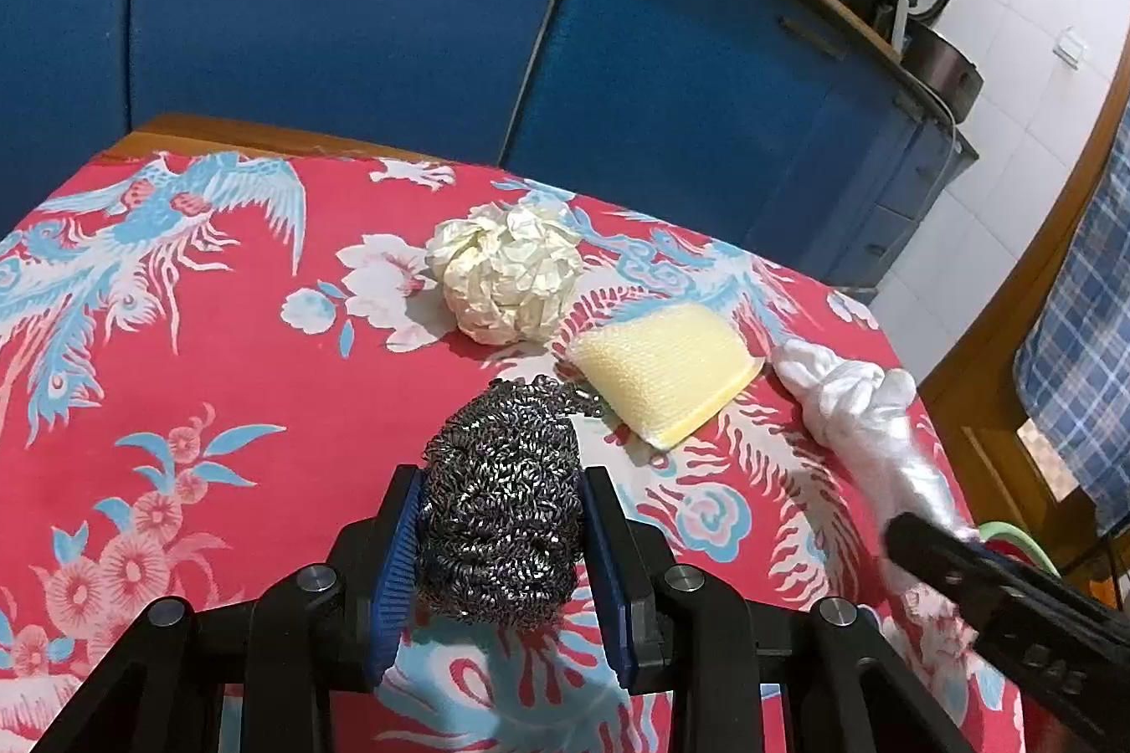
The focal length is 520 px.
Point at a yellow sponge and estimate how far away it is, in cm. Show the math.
Location: (668, 367)
Edge pixels: (631, 319), (713, 415)
Size in the image = √((713 - 631)² + (415 - 319)²) = 126 px
Actual size ≈ 5.1 cm
Depth = focal length × actual size / size in the image = 520 × 5.1 / 126 = 21.0 cm
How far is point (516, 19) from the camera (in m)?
0.414
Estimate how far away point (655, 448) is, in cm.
19.0
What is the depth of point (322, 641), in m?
0.065
